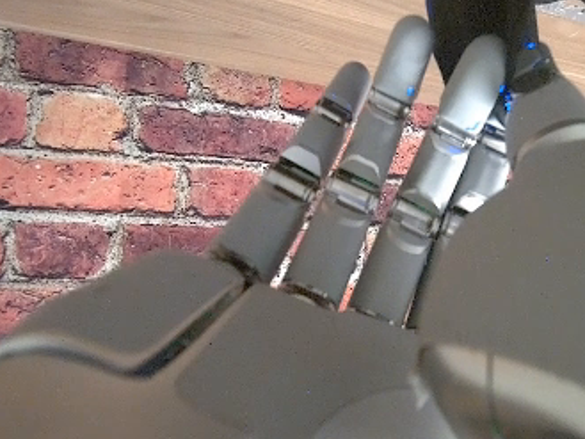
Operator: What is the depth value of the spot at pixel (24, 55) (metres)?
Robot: 0.546 meters
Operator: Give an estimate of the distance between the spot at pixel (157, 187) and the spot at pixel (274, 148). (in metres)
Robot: 0.146 meters
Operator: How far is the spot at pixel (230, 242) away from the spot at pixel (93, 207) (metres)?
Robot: 0.492 meters
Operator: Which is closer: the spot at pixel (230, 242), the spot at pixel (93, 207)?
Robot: the spot at pixel (230, 242)
